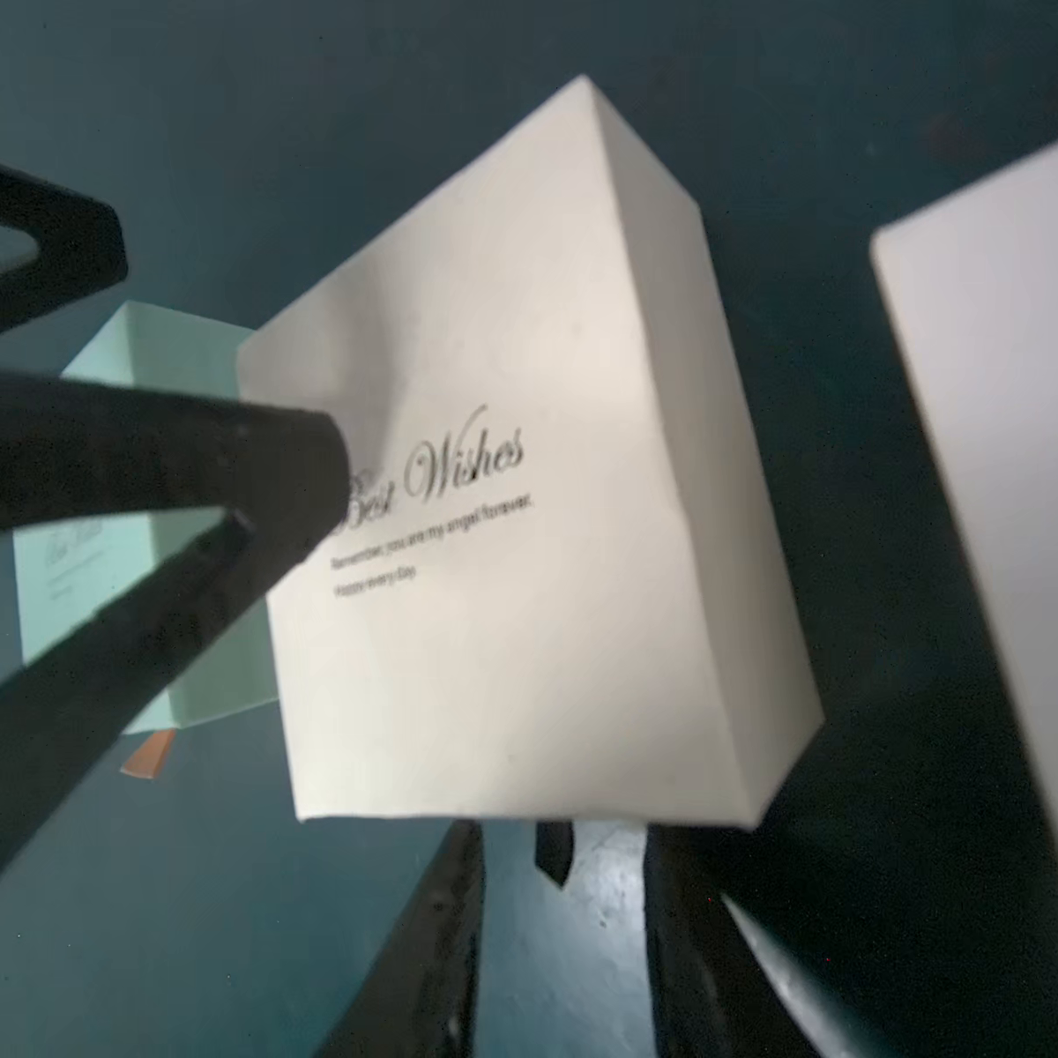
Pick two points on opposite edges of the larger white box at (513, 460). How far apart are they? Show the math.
Physical size ≈ 8.2 cm
Endpoints: (470, 164), (566, 815)
Size in the image = sqrt((566 - 470)^2 + (815 - 164)^2) = 658 px
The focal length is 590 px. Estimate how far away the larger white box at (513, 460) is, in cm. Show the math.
Depth = focal length * physical size / size in the image = 590 * 8.2 / 658 = 7.4 cm
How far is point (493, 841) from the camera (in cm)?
12.8
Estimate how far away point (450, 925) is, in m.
0.07
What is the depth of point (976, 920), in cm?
8.1
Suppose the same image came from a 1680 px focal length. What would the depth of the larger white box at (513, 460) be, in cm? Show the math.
Depth = focal length * physical size / size in the image = 1680 * 8.2 / 658 = 20.9 cm
